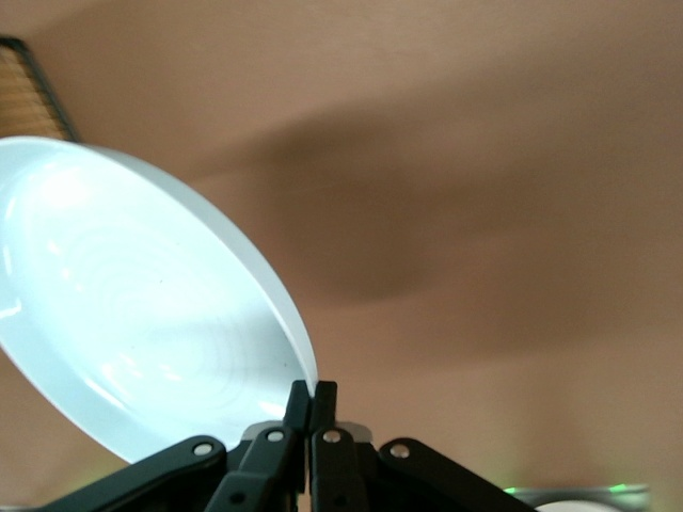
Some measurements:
Estimate how far the spot at pixel (496, 450) lies from the plate seen at (140, 309) in the physical scene. No need to be exact.
Answer: 494 mm
Which of these two is further from the camera: the plate seen at (140, 309), the spot at pixel (650, 248)?
Answer: The spot at pixel (650, 248)
between the spot at pixel (491, 479) and the spot at pixel (440, 294) which is further from camera
Answer: The spot at pixel (491, 479)
In terms of depth, which comes first from the camera: the spot at pixel (353, 64) or the spot at pixel (564, 390)?
Answer: The spot at pixel (353, 64)
Work out how far the spot at pixel (388, 321) is from the camera's viewpoint. No need to be exact.
Answer: 466 mm
